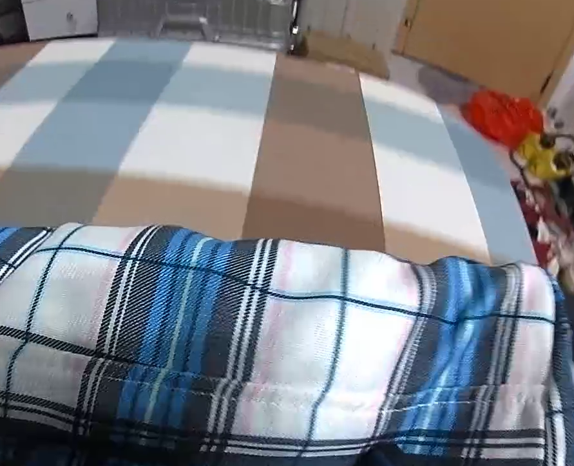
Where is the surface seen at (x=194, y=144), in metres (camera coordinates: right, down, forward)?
(-0.041, -0.043, 0.181)

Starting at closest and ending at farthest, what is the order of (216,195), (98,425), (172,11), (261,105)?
(98,425) < (216,195) < (261,105) < (172,11)

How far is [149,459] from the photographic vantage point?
7.9 cm

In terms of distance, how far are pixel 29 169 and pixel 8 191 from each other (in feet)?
0.050

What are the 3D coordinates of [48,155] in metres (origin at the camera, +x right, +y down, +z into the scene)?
(-0.108, -0.043, 0.162)

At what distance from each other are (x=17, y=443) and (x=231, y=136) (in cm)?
15.9

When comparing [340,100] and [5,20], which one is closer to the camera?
[340,100]

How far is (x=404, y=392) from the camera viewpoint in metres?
0.098

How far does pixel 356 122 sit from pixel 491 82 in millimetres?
1725

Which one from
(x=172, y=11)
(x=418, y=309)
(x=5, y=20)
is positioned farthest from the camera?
(x=5, y=20)

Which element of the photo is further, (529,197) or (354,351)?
(529,197)

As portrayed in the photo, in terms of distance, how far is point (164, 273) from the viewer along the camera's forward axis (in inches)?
3.78

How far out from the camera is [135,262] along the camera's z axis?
96 mm

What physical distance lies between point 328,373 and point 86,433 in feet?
0.206

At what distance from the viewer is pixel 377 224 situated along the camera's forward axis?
0.168m

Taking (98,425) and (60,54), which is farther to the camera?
(60,54)

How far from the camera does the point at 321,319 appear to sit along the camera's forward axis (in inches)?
3.82

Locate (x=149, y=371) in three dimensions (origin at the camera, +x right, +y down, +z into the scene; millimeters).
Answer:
(-32, 32, 85)

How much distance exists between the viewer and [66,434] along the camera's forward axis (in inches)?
3.04

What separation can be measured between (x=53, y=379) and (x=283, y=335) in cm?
5.9

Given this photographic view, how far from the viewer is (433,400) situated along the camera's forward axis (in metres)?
0.100

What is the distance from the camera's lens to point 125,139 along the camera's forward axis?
176 millimetres
